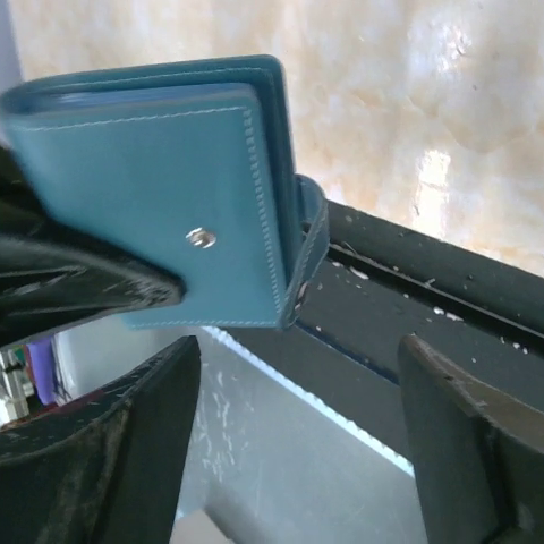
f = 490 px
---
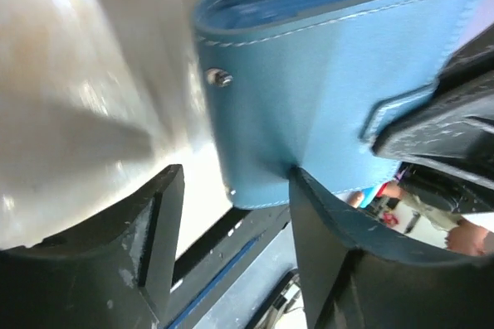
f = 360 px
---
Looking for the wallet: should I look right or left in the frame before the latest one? Left
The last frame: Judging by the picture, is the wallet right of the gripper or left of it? Right
